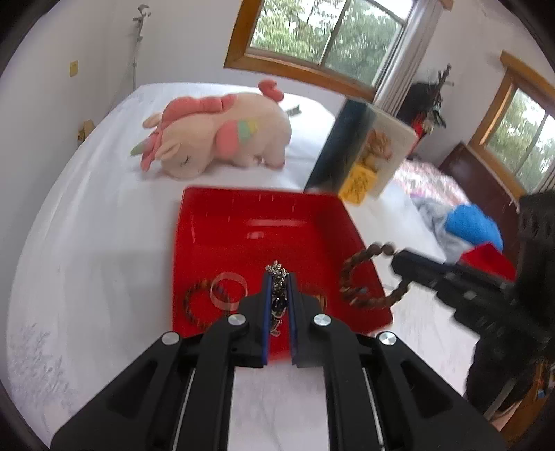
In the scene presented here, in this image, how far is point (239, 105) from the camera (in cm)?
33.5

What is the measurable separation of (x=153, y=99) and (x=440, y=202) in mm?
1358

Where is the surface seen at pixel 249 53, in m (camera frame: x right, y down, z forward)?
(-0.233, -1.407, 1.272)

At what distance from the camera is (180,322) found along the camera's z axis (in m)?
0.211

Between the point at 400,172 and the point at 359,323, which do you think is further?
the point at 400,172

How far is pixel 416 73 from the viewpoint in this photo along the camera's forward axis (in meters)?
1.435

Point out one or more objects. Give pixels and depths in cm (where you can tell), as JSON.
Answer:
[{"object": "clear bangle", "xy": [228, 289]}, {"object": "blue cloth", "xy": [471, 226]}, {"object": "red tray", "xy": [242, 222], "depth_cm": 34.9}, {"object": "small red box", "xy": [489, 260]}, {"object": "pink plush unicorn", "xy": [215, 138], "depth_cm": 32.5}, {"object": "silver chain", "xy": [277, 291]}]

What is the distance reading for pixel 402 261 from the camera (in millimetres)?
143

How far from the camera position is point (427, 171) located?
1859mm

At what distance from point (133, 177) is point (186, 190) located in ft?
0.603

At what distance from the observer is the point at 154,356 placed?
0.054 meters

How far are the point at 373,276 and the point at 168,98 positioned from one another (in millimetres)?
886

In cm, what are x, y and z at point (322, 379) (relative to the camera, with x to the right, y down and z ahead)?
(5.6, 19.2, 21.6)

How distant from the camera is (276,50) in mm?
1340

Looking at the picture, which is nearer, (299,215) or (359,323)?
(359,323)

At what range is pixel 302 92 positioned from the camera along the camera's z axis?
1628mm

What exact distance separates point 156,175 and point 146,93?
26.04 inches

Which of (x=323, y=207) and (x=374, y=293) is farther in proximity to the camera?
(x=323, y=207)
